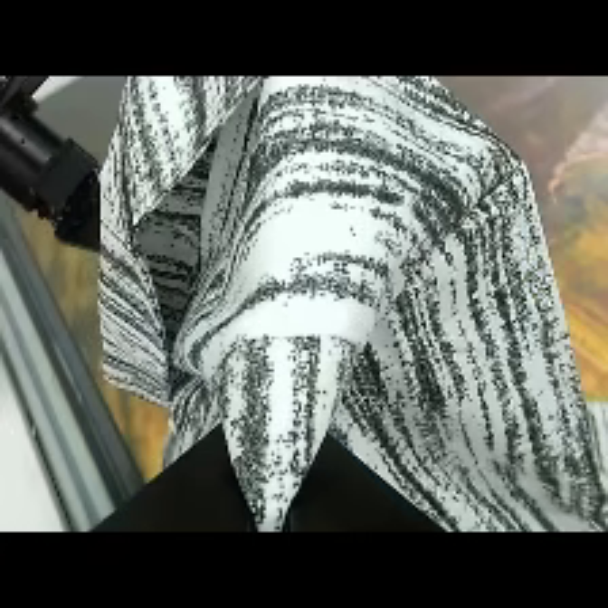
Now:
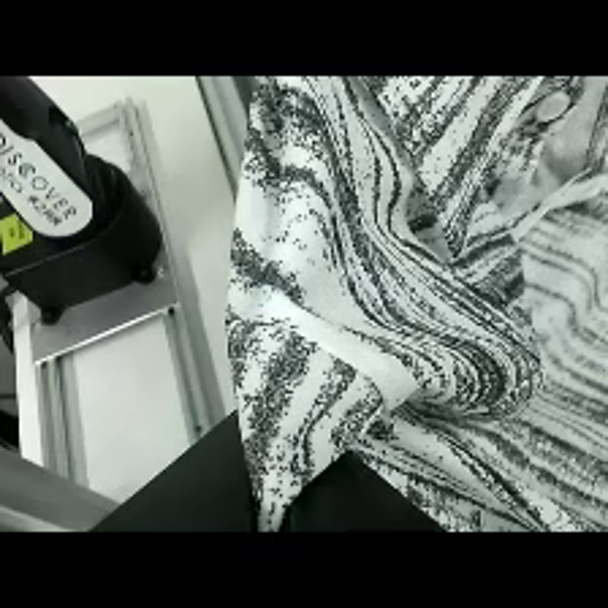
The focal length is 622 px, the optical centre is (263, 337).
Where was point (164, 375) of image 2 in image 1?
out of view
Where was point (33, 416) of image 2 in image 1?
out of view
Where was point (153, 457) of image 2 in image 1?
out of view
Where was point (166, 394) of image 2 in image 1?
out of view
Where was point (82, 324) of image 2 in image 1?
out of view
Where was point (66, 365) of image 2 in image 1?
out of view
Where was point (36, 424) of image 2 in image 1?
out of view
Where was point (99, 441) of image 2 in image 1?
out of view
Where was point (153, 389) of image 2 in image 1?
out of view
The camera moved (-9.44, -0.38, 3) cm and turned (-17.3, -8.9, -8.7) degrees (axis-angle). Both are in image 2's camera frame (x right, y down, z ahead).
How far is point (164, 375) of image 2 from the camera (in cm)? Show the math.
Same point in image 1: out of view, so can't triangulate
Depth ≈ 54.4 cm
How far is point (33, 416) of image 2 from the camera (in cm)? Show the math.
Same point in image 1: out of view, so can't triangulate
Depth ≈ 56.5 cm
